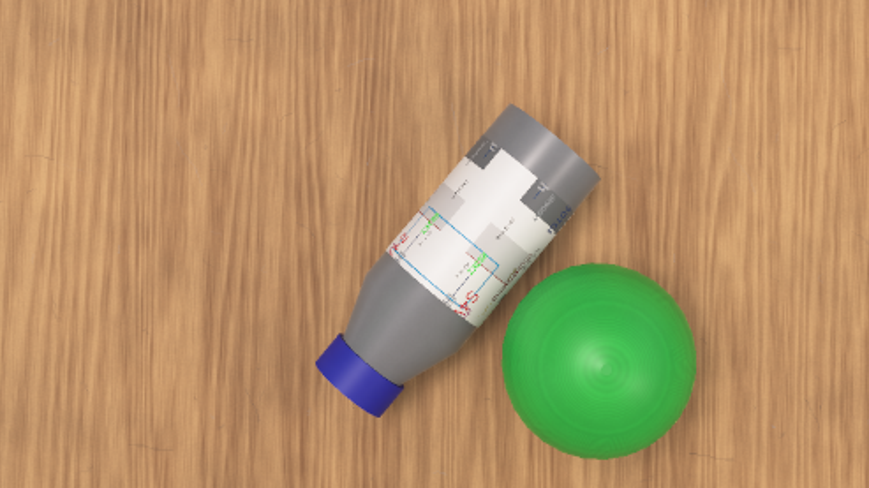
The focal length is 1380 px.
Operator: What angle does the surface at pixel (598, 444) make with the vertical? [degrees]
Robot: 37°.
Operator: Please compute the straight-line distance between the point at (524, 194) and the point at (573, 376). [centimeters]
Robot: 6.5 cm.
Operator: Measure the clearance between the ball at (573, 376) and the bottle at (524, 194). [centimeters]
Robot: 0.6 cm.
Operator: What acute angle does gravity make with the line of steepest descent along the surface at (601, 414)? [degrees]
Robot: 64°.
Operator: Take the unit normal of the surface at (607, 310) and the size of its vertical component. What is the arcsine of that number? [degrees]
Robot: 55°.
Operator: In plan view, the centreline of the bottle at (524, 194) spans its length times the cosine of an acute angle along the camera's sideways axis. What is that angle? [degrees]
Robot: 50°.
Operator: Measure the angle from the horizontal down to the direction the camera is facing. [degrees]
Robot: 88°.
